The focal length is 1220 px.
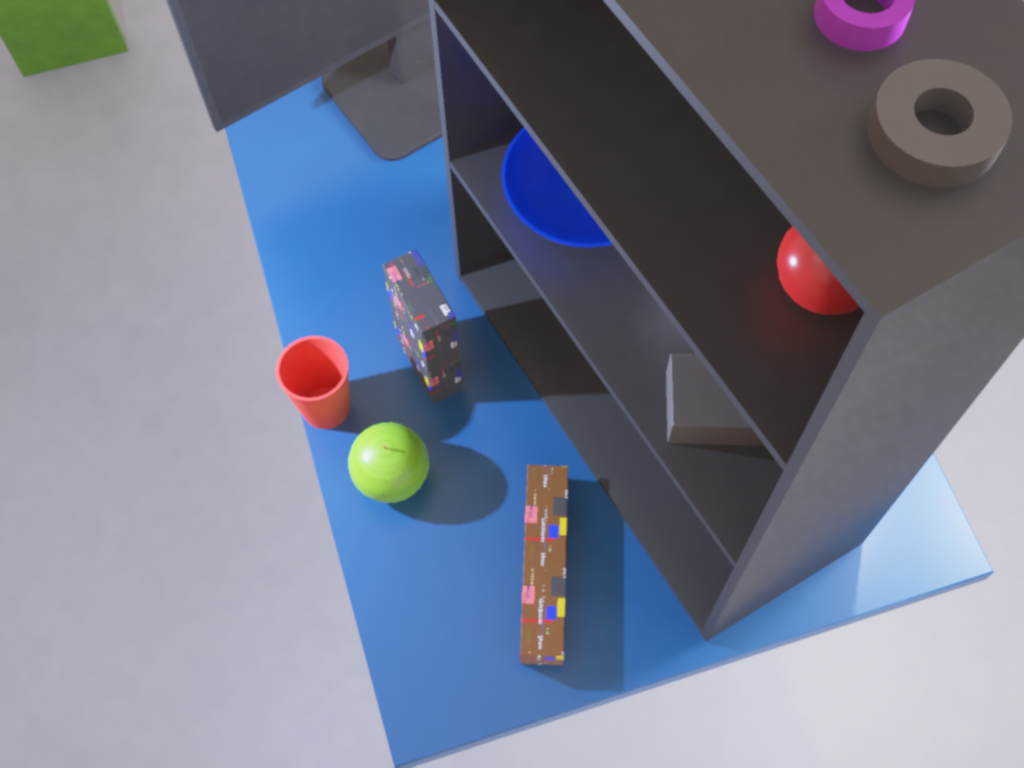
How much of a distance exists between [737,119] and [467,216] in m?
0.66

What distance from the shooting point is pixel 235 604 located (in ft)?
7.21

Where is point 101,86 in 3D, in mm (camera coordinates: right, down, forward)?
(-916, -664, 2717)

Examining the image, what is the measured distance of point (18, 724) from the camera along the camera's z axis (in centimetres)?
211.1

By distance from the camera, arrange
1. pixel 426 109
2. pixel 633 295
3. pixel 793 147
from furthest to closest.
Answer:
pixel 426 109 > pixel 633 295 > pixel 793 147

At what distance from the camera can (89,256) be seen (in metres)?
2.52

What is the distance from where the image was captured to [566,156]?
93.9cm

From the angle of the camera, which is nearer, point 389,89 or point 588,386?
point 588,386

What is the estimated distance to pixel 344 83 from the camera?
1535 millimetres

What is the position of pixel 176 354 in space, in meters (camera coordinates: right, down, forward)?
(-0.668, -0.059, 2.422)

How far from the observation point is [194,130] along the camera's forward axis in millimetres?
2661

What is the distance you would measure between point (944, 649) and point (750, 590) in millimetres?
1199

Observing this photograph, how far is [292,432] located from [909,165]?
1.82 meters

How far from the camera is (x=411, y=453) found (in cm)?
125.0

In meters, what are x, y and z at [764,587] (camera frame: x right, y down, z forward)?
(0.238, 0.192, 1.150)

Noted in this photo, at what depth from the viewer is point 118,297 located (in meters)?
2.48

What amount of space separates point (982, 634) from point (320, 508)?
3.994 ft

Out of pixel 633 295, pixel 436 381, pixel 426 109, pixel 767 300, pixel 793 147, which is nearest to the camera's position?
pixel 793 147

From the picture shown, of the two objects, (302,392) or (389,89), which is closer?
(302,392)

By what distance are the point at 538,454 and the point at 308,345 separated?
0.896ft

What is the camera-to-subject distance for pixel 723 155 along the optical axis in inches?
36.92

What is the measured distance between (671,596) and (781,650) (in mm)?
984
